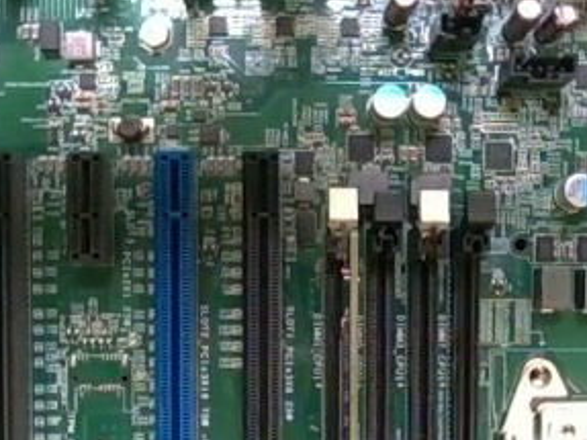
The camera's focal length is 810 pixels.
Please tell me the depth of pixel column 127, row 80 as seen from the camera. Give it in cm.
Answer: 20.1 cm
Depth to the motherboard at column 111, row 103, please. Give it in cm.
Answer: 20.1 cm
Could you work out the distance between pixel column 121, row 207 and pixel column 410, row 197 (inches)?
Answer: 2.7 in
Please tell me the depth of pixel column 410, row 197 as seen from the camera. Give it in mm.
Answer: 195 mm
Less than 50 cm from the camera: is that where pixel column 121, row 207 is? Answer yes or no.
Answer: yes
